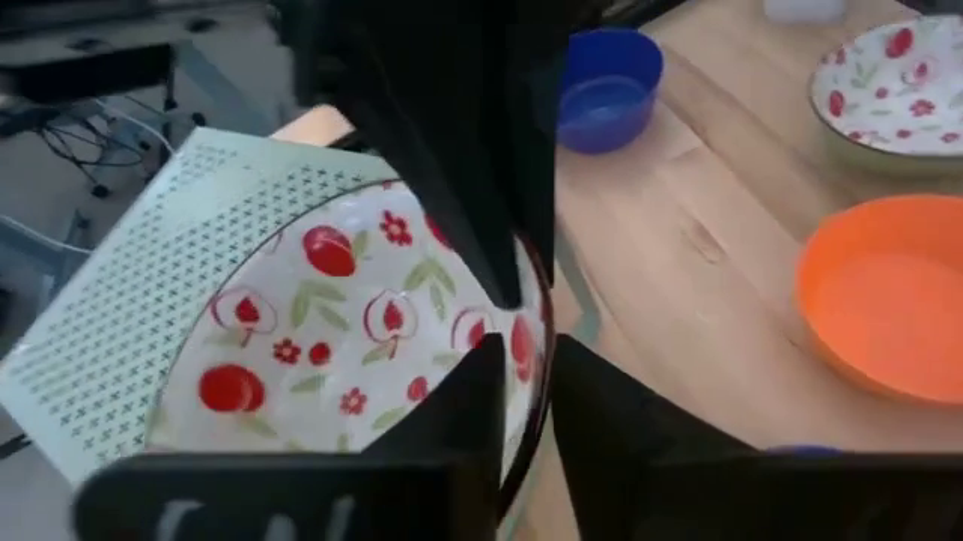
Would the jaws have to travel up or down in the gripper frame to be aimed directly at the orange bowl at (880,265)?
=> down
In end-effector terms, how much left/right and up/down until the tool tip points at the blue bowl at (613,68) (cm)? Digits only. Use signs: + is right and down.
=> (10.7, -8.2)
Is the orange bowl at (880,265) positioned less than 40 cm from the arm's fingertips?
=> Yes
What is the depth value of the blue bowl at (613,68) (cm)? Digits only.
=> 45.0
